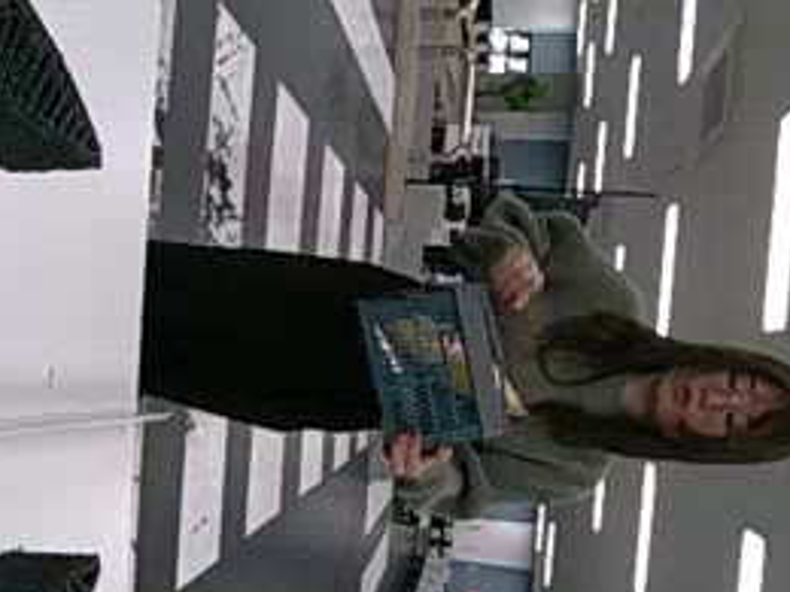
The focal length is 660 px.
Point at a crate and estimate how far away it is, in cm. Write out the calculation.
Pixel: (432, 347)
Endpoints: (376, 380), (498, 355)
Apparent size = √((498 - 376)² + (380 - 355)²) = 125 px
Physical size ≈ 16.0 cm
Distance from the camera = focal length × physical size / apparent size = 660 × 16.0 / 125 = 84.5 cm
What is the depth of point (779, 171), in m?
3.790
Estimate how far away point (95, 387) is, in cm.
58.8
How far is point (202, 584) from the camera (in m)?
2.775
